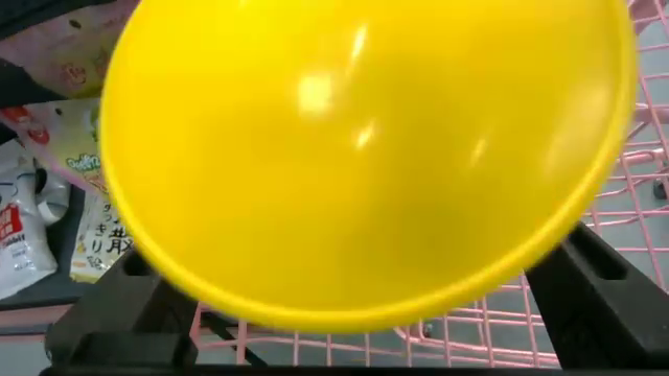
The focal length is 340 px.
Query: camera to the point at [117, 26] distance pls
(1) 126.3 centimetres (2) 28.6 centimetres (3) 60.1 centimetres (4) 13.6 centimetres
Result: (2) 28.6 centimetres
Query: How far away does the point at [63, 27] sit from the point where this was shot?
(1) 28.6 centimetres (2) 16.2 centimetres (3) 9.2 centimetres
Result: (1) 28.6 centimetres
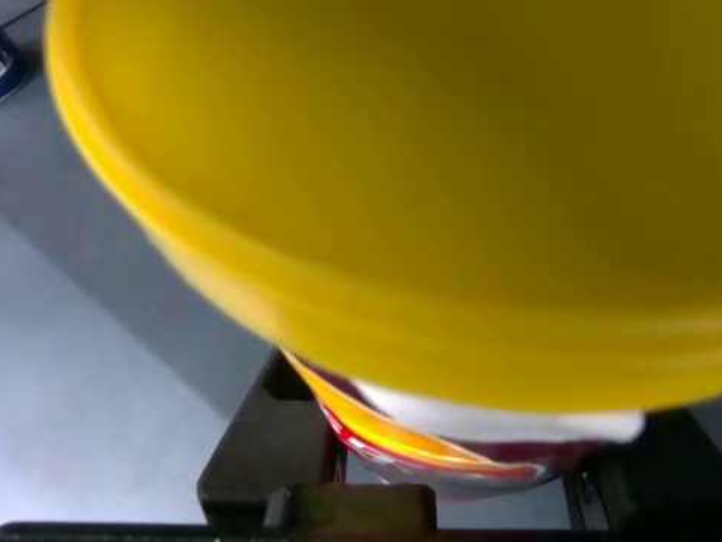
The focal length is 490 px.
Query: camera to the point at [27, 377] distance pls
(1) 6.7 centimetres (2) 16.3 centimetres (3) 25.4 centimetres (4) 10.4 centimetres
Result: (3) 25.4 centimetres
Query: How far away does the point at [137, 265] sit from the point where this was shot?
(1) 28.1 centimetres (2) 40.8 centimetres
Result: (1) 28.1 centimetres
